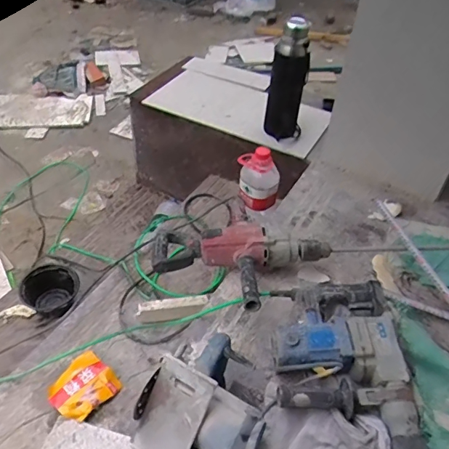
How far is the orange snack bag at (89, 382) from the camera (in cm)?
102.1
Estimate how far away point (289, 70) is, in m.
1.31
